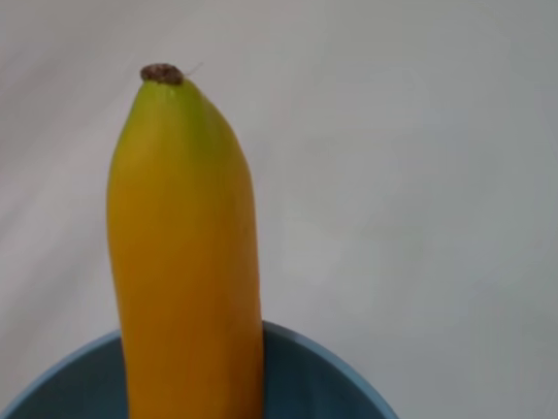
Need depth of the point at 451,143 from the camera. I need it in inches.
12.8 in
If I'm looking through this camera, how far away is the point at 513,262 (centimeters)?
27.6 cm
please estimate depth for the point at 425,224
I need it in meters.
0.300 m
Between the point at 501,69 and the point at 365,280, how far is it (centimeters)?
14.9 cm
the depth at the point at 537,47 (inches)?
13.8 in
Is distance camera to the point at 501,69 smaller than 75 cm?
yes
